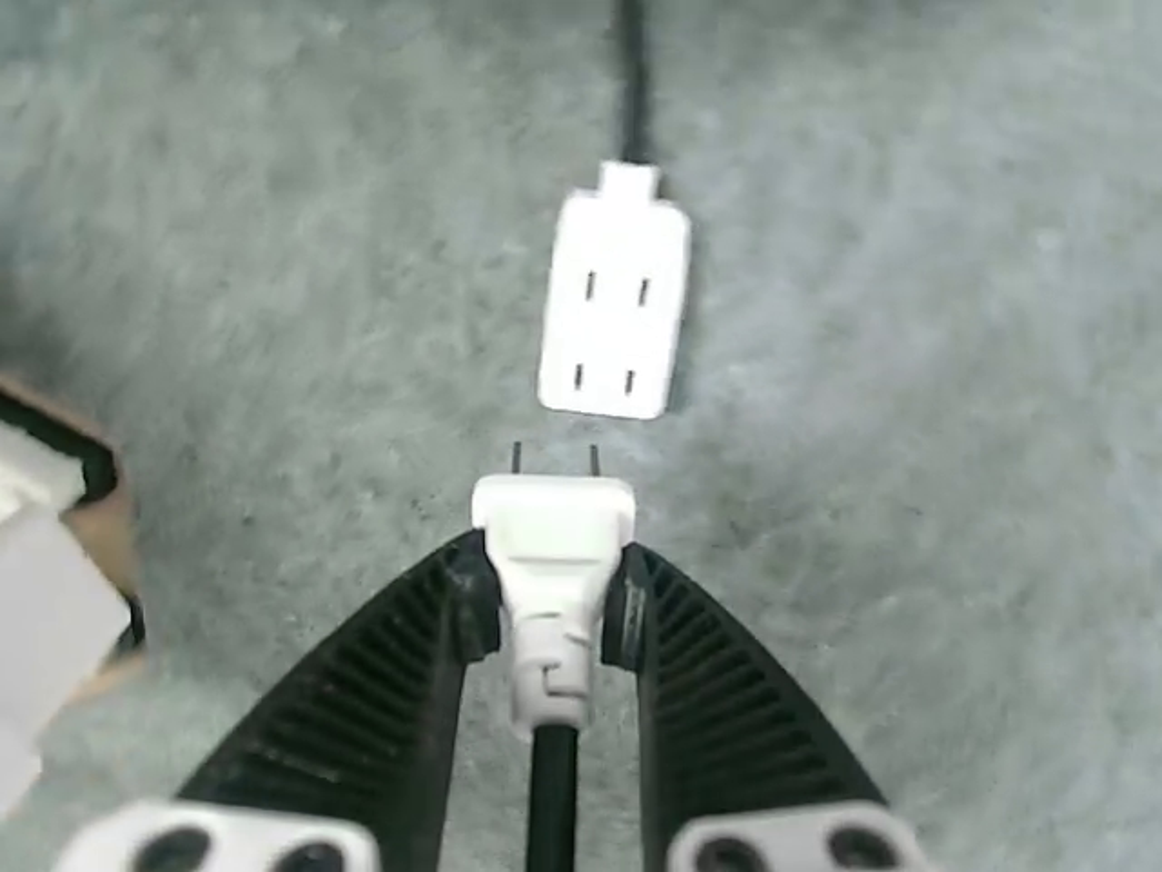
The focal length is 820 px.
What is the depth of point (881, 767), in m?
0.287
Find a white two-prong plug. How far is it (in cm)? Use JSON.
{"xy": [549, 527], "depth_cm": 12.8}
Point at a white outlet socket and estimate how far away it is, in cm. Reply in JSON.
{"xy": [616, 297], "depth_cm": 20.6}
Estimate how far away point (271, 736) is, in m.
0.087
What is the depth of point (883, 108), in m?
0.195
